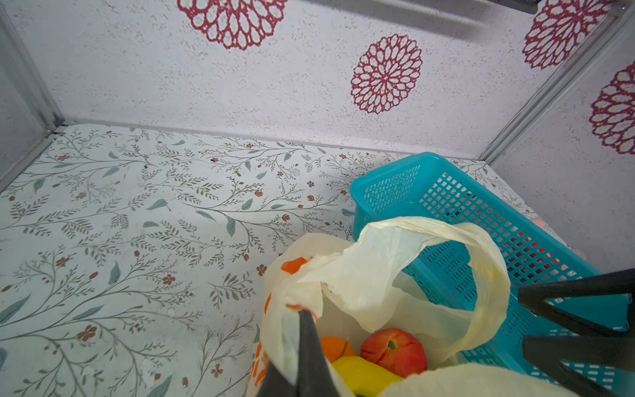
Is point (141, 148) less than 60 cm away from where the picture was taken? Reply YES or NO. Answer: YES
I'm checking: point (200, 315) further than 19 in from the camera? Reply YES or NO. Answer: NO
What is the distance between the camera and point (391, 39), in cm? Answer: It's 47.7 cm away.
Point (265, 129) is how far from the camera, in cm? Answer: The depth is 58.0 cm.
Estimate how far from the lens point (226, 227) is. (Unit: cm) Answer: It's roughly 37.2 cm from the lens.
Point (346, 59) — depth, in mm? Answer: The depth is 492 mm.
